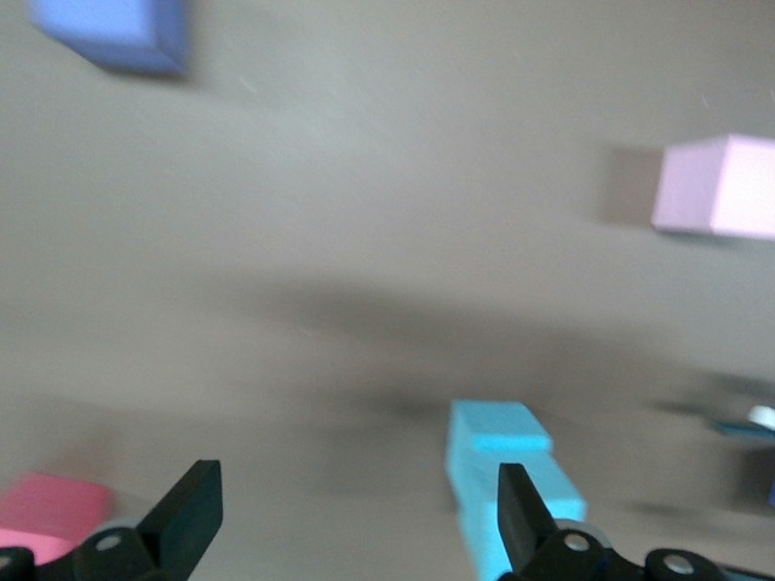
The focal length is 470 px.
How far is the purple cube @ (x=717, y=184) from the end of the gripper fingers in cm? Answer in JSON. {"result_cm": 29.0}
